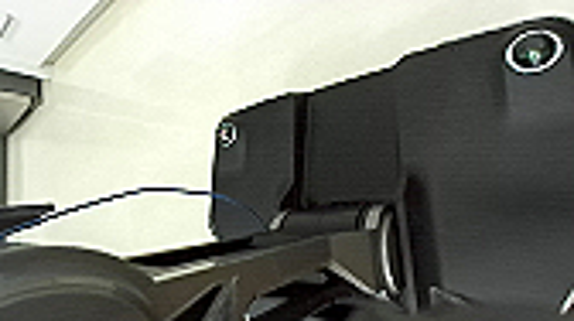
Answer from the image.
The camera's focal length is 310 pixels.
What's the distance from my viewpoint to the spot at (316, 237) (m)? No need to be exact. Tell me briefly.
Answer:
The depth of the spot at (316, 237) is 0.32 m.
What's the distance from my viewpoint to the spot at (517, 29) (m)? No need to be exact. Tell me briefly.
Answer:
The depth of the spot at (517, 29) is 0.40 m.
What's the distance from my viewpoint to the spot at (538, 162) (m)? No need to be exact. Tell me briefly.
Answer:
The depth of the spot at (538, 162) is 0.38 m.
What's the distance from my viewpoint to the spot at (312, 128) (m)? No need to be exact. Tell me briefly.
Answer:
The depth of the spot at (312, 128) is 0.62 m.
